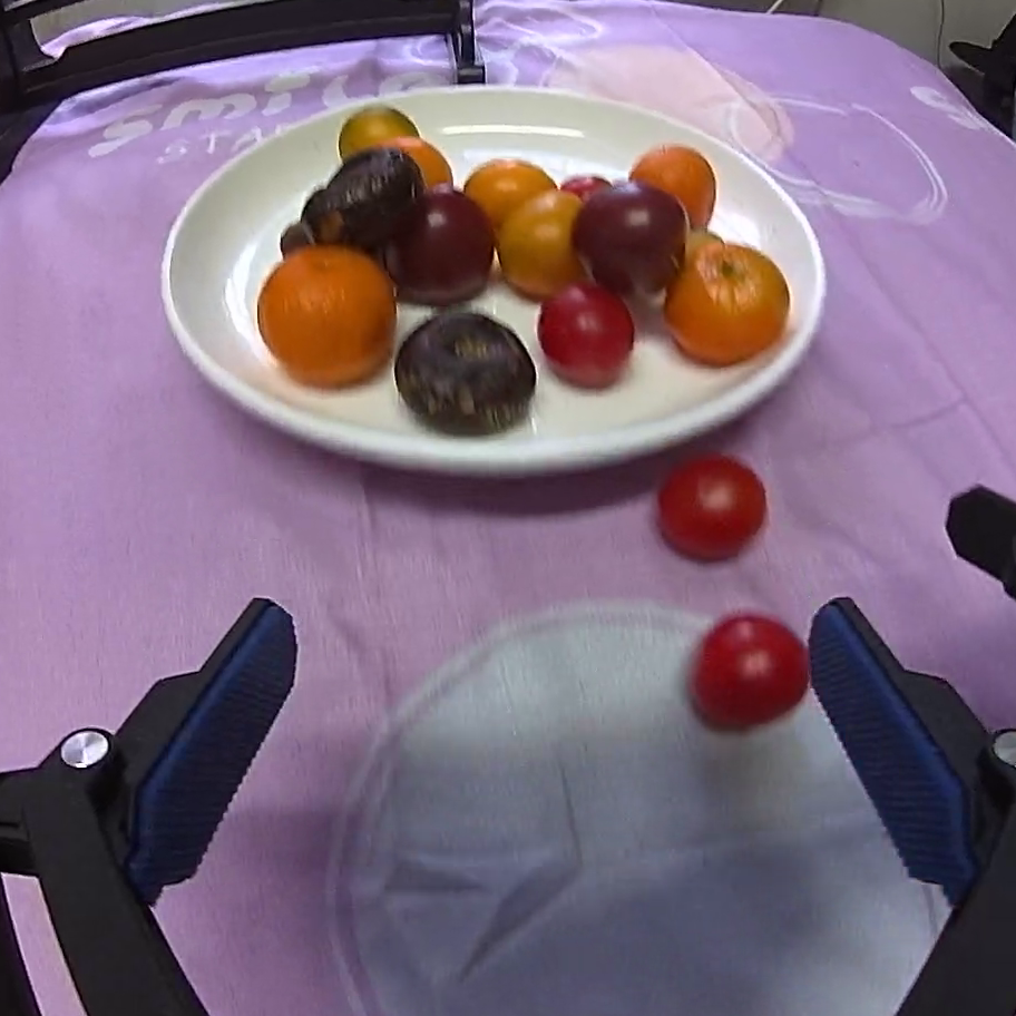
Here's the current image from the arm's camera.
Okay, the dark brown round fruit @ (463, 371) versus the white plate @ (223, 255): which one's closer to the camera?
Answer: That's the dark brown round fruit.
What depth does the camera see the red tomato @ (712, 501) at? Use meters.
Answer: 0.185 meters, roughly.
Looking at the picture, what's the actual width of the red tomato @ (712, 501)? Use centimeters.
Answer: I'd say 3.1 centimeters.
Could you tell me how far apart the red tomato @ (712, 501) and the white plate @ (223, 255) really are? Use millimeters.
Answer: Close to 208 millimeters.
